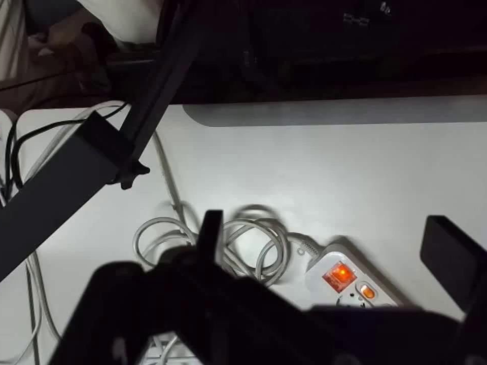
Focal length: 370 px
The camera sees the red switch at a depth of 20 in.
